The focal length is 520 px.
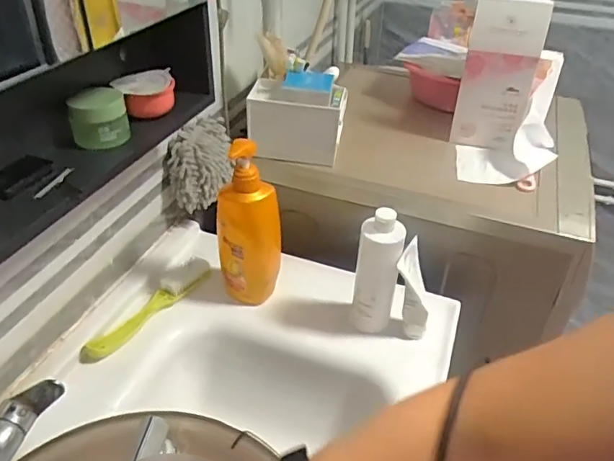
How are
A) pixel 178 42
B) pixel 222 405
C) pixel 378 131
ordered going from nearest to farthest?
pixel 178 42 → pixel 222 405 → pixel 378 131

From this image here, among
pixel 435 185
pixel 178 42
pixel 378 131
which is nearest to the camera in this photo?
pixel 178 42

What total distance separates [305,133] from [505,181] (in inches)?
14.07

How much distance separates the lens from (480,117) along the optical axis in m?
0.960

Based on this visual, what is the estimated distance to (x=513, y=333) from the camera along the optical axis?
0.931m

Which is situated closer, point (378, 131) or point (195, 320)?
point (195, 320)

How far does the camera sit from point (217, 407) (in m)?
0.729

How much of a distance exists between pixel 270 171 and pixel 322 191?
9.9 cm

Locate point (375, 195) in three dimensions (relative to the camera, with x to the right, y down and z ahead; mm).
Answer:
(116, -59, 875)

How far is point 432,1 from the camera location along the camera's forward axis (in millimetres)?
1743

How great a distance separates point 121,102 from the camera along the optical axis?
1.975 feet

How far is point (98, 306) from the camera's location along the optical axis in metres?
0.763

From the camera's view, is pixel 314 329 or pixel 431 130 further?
pixel 431 130

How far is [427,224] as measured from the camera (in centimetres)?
85.3

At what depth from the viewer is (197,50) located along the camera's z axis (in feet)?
2.213

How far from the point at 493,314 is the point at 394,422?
644mm

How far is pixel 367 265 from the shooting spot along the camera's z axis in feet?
2.332

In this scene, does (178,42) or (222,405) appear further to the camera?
(222,405)

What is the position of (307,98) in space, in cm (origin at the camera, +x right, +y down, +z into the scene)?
(0.1, -21.7, 85.0)

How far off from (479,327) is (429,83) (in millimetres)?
486

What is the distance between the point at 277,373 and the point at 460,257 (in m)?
0.363

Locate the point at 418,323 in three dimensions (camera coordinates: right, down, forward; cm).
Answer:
(16.3, 13.6, 75.8)

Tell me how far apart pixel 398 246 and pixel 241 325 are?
0.894ft
